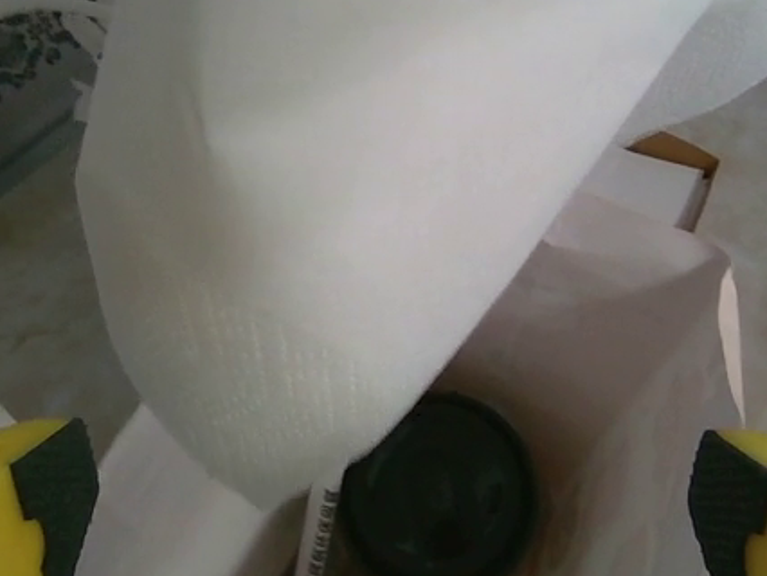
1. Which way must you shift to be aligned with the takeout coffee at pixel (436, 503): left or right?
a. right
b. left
a
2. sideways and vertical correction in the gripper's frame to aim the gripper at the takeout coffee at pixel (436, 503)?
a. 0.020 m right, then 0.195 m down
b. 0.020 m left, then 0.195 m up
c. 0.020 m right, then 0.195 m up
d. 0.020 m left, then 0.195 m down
a
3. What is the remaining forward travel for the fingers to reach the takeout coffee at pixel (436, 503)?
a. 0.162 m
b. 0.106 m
a
